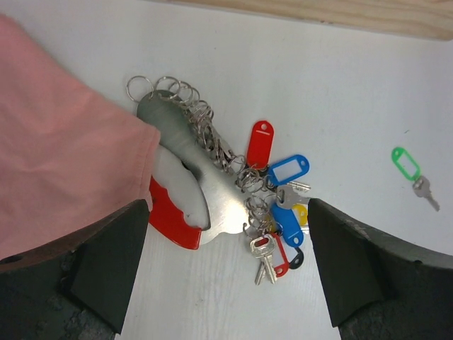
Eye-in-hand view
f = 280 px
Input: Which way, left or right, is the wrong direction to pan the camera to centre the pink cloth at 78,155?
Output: Right
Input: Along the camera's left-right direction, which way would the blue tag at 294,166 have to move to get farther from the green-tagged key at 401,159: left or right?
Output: Left
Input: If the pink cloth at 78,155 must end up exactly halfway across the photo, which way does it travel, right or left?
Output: Right
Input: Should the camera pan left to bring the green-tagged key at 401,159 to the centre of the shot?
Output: No
